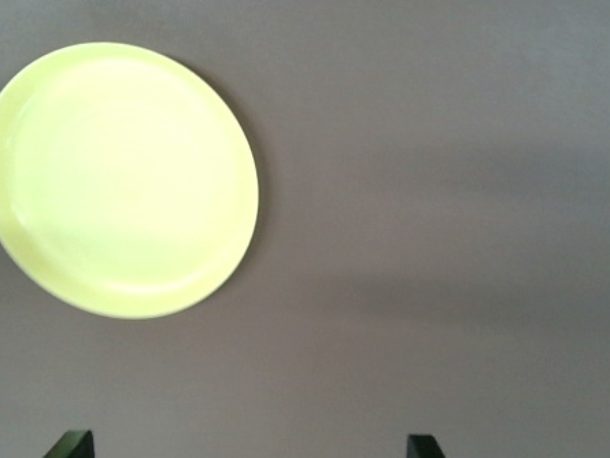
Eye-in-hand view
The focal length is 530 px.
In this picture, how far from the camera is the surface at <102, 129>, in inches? 13.9 inches
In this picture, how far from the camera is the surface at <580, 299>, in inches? 15.3 inches
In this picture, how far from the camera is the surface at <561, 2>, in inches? 13.0 inches
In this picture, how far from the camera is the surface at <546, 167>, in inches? 14.2 inches
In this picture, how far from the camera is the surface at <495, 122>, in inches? 13.9 inches
